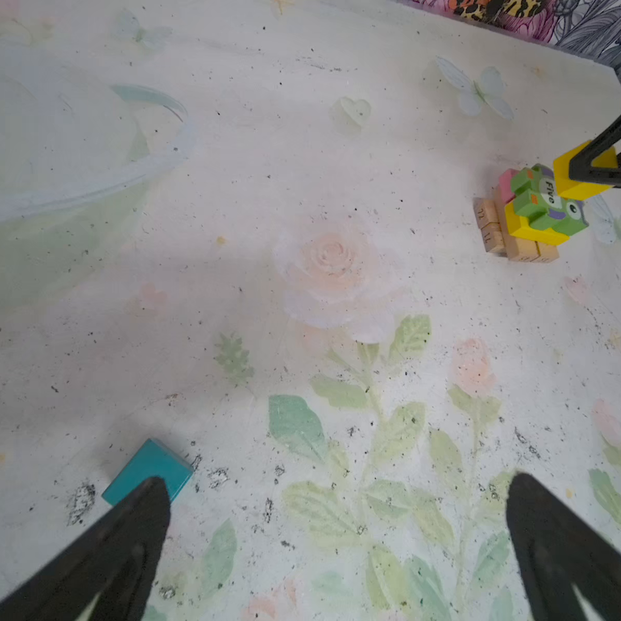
How far are the gripper fingertips from the tower seen at (523, 250)?
a. 6.9 inches
b. 12.1 inches
c. 2.3 inches
d. 4.0 inches
Answer:
b. 12.1 inches
